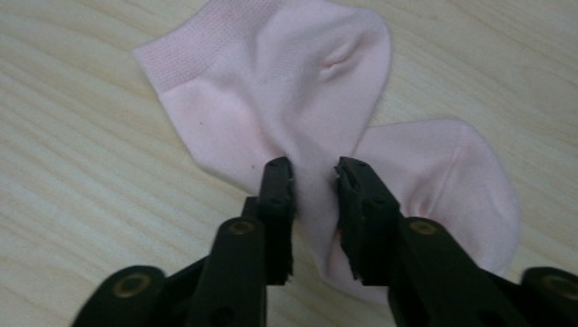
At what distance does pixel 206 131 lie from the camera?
0.12 m

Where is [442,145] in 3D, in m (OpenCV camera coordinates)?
(0.060, -0.007, 0.114)

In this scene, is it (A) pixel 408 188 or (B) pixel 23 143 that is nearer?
(A) pixel 408 188

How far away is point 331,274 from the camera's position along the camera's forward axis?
0.11 meters

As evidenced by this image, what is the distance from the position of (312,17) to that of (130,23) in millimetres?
77

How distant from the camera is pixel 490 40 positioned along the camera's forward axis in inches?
4.57

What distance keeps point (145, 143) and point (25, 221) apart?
60 millimetres

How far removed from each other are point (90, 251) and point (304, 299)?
0.09 meters

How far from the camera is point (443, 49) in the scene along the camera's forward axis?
11.7 centimetres

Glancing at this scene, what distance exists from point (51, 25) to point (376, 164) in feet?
0.48

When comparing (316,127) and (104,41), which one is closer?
(316,127)

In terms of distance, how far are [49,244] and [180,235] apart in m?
0.06

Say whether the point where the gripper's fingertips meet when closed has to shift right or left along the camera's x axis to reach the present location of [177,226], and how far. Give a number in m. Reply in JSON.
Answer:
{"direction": "left", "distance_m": 0.053}

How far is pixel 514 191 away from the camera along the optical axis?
4.46 inches

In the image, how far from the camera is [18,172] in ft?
0.40

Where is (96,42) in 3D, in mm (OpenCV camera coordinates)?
(-81, -51, 124)

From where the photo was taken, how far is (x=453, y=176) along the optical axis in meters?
0.11

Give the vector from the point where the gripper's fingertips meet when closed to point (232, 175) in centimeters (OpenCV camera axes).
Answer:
(-3.1, -0.2, 0.6)

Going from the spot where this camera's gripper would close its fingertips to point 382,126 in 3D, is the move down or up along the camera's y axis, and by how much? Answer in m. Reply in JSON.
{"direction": "up", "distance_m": 0.020}

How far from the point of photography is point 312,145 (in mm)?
98

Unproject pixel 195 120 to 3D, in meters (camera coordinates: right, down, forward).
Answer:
(-0.038, -0.017, 0.121)

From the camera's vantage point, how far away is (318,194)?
0.09m

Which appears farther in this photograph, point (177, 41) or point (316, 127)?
point (177, 41)

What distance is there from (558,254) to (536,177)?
0.03m

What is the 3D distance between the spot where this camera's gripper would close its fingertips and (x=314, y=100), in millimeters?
31
